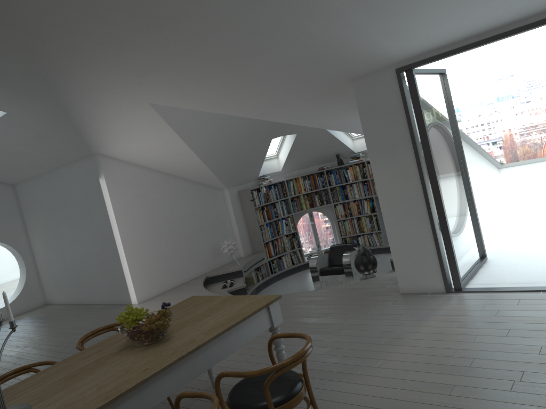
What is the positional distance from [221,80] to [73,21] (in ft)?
5.29

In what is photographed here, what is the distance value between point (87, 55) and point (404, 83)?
3267 millimetres

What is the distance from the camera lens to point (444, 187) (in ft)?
81.1

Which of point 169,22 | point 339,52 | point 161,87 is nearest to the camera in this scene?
point 169,22

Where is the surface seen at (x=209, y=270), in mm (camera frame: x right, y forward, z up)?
(-1240, 9277, -1581)

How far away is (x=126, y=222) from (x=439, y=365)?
19.3 ft

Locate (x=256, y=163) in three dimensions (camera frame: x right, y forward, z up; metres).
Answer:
(-0.35, 9.72, 0.56)

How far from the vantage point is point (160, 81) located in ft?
17.5

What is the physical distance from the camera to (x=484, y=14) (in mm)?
4033

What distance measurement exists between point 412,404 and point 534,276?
8.31 ft

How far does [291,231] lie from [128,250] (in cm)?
371

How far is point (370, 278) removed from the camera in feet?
20.2

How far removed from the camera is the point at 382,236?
10155mm

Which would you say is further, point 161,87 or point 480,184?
point 480,184

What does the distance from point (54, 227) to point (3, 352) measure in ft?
9.29

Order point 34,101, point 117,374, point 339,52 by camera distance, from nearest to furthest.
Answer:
point 117,374
point 339,52
point 34,101

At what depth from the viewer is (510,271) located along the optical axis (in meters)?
5.17

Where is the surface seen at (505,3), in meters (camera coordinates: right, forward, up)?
(1.91, 3.89, 1.54)

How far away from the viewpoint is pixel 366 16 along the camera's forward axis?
4.10 m

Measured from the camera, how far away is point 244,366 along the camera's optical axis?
4373mm

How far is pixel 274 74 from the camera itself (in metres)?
5.13

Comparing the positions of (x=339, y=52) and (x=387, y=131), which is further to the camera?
(x=387, y=131)

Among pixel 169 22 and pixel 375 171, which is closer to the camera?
pixel 169 22
